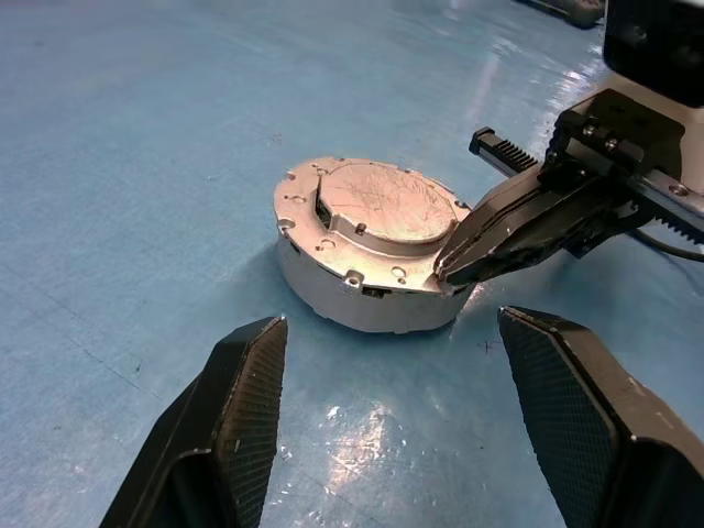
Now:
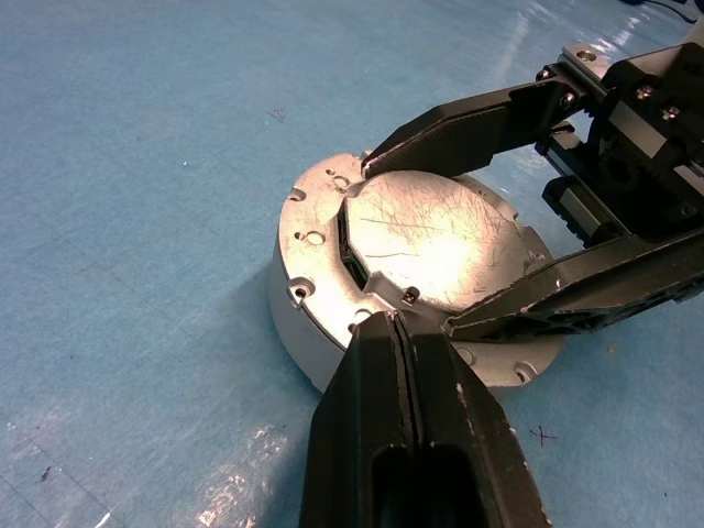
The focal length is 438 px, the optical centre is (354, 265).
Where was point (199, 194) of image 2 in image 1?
[222, 197]
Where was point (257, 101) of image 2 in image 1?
[260, 130]
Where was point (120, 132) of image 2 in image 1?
[159, 158]
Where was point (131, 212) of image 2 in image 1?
[174, 211]
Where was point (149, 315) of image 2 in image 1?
[194, 275]
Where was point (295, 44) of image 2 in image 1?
[287, 85]
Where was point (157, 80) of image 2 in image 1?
[182, 120]
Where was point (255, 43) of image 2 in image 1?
[255, 86]
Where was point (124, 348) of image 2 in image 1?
[179, 296]
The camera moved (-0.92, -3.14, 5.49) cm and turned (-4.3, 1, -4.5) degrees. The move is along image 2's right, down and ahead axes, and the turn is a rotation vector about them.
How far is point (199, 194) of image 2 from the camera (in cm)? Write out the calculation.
Match in image 1: (222, 197)
Lens distortion: small
With the camera's turn undone = (222, 197) rotated by (4.3, -1, 4.5) degrees = (219, 152)
Shift in y = 152 - 194 = -42 px
Pixels from centre = 152 - 265 = -113 px
Depth = (focal length * move down - pixels from centre * move ahead) / shift = (438 * (-3.14) - (-113) * 5.49) / (-42) = (-1375.32 - (-620.37)) / (-42) = -754.95 / (-42) = 18.0 cm
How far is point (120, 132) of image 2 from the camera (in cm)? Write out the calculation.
Match in image 1: (159, 158)
Lens distortion: small
With the camera's turn undone = (159, 158) rotated by (4.3, -1, 4.5) degrees = (156, 106)
Shift in x = 156 - 120 = 36 px
Pixels from centre = 156 - 354 = -198 px
Depth = (focal length * move right - pixels from centre * move ahead) / shift = (438 * (-0.92) - (-198) * 5.49) / 36 = (-402.96 - (-1087.02)) / 36 = 684.06 / 36 = 19.0 cm
